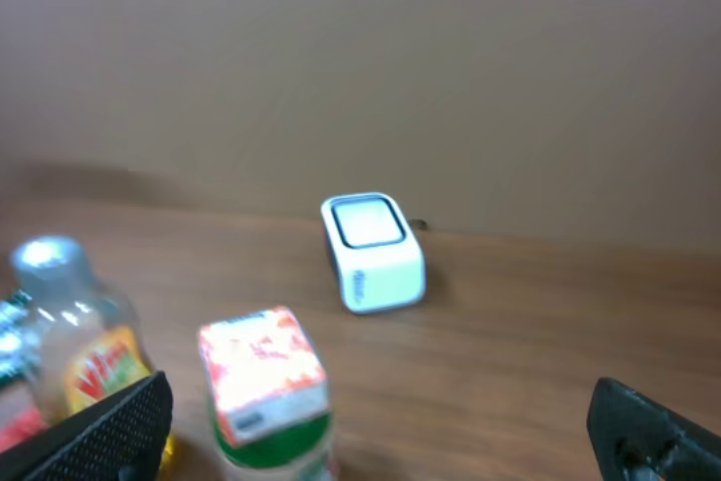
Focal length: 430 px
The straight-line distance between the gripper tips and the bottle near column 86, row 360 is 216 mm.
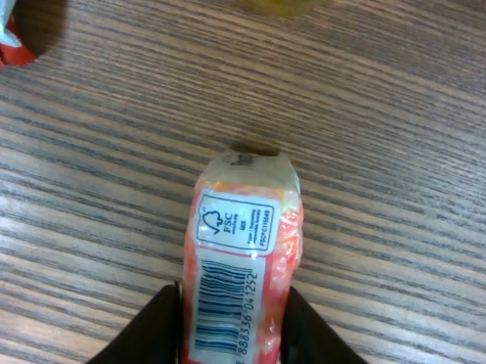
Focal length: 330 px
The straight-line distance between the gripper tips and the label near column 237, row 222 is 31 mm.
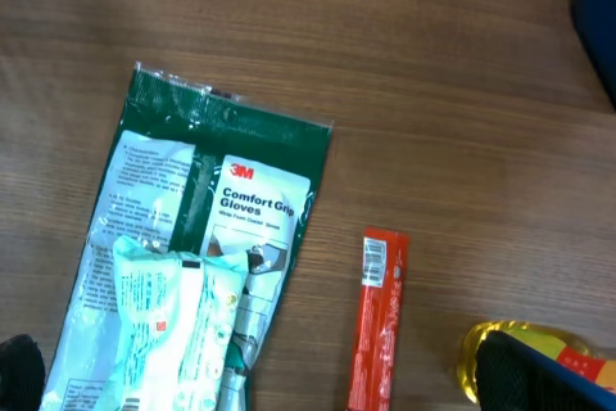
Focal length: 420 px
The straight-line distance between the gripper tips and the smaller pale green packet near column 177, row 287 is 149 mm.
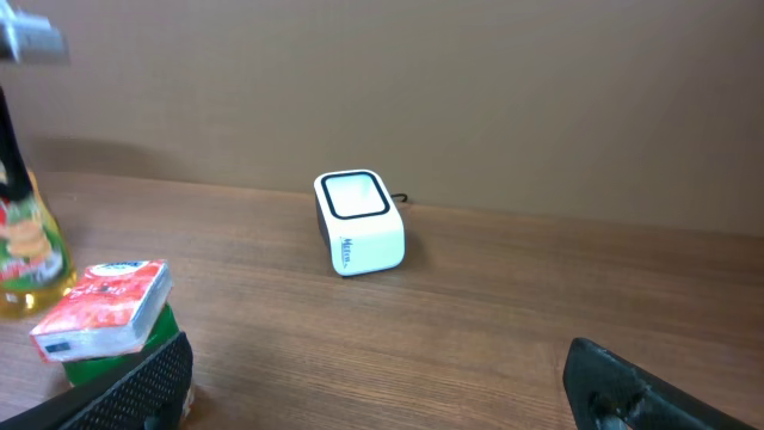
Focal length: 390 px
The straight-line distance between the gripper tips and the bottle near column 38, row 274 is 320 mm.
